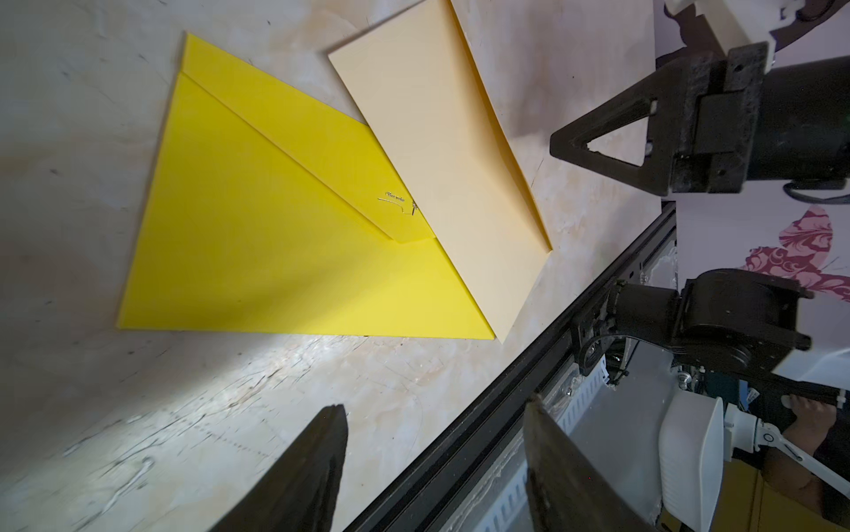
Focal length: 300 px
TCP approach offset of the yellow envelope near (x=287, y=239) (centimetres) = 7.0
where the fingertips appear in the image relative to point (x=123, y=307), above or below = below
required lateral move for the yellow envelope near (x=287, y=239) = left
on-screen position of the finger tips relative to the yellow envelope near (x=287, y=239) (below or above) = below
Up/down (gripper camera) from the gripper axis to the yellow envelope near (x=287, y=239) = up
